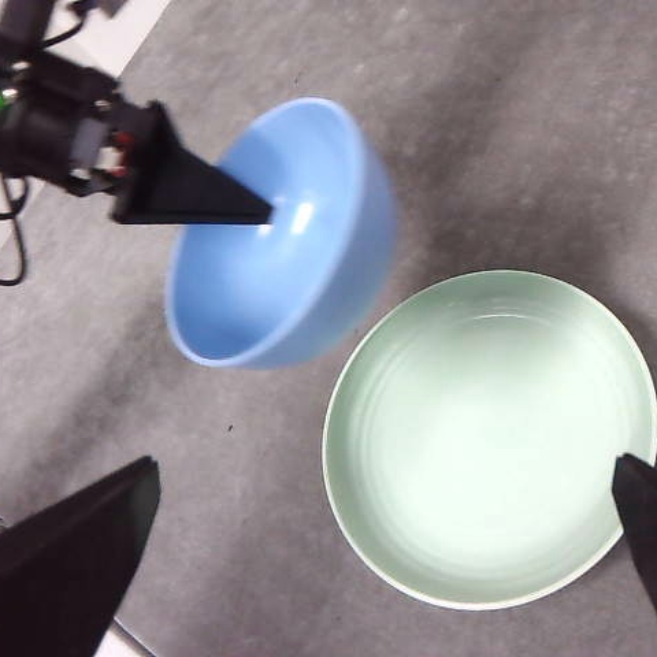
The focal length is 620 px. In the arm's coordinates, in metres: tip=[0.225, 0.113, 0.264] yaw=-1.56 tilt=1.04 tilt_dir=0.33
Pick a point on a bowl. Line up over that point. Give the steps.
Bowl: at (281, 233)
Spot straight below the gripper: (621, 632)
Gap right in the picture ~ -0.134 m
Gap up in the picture ~ 0.211 m
Picture right, in the arm's axes = (cos(yaw), sin(yaw)) = (cos(-1.56), sin(-1.56)) = (0.011, -1.000)
Picture up, in the arm's axes = (-sin(yaw), cos(yaw)) = (1.000, 0.011)
Move = gap right * picture right + gap up * picture up = -0.134 * (0.011, -1.000) + 0.211 * (1.000, 0.011) = (0.210, 0.136) m
New position = tip + move = (0.225, 0.113) + (0.210, 0.136) = (0.435, 0.249) m
Length of the move = sqrt(0.210**2 + 0.136**2) = 0.250 m
Lined up to begin with (within 0.02 m)? 0.250 >= 0.02, so no
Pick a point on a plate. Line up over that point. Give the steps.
Plate: at (485, 438)
Spot straight below the gripper: (621, 632)
Gap right in the picture ~ -0.054 m
Gap up in the picture ~ 0.105 m
Picture right, in the arm's axes = (cos(yaw), sin(yaw)) = (cos(-1.56), sin(-1.56)) = (0.011, -1.000)
Picture up, in the arm's axes = (-sin(yaw), cos(yaw)) = (1.000, 0.011)
Move = gap right * picture right + gap up * picture up = -0.054 * (0.011, -1.000) + 0.105 * (1.000, 0.011) = (0.104, 0.055) m
New position = tip + move = (0.225, 0.113) + (0.104, 0.055) = (0.329, 0.168) m
Length of the move = sqrt(0.104**2 + 0.055**2) = 0.118 m
Lined up to begin with (within 0.02 m)? 0.118 >= 0.02, so no
